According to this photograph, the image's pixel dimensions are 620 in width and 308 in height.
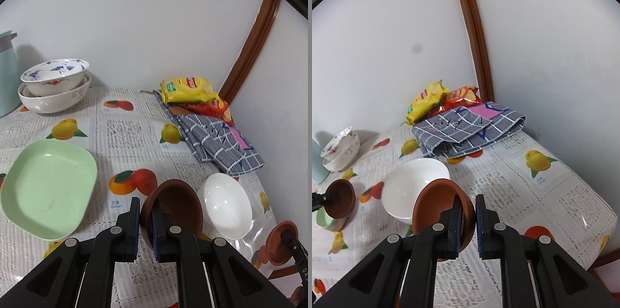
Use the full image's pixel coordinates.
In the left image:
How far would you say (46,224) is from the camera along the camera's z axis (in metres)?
0.14

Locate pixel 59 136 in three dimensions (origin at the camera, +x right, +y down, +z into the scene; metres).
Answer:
(-0.182, -0.037, 0.241)

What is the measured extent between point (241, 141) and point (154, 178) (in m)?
0.33

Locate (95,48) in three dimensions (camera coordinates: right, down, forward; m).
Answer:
(-0.166, -0.326, 0.329)

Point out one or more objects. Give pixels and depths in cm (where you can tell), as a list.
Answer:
- light green plate (50, 189): 16.9 cm
- orange-brown bowl (276, 246)
- dark brown bowl (177, 208): 13.8 cm
- table (122, 133): 30.8 cm
- white bowl (227, 206): 24.7 cm
- folded grey checked cloth (217, 139)

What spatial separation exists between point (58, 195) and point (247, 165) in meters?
0.46

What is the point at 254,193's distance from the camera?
32.9cm

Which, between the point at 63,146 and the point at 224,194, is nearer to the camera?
the point at 63,146

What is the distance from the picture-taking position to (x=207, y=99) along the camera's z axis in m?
0.41

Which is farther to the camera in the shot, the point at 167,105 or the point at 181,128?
the point at 167,105

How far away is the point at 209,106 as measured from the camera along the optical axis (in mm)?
449

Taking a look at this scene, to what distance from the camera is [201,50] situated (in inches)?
17.00

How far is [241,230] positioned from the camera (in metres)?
0.19

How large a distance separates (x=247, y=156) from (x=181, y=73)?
0.38m

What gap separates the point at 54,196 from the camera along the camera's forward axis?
0.547 feet

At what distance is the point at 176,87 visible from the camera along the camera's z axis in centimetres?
41.3

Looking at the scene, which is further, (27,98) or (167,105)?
(167,105)

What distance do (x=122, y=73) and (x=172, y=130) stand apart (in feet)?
0.89
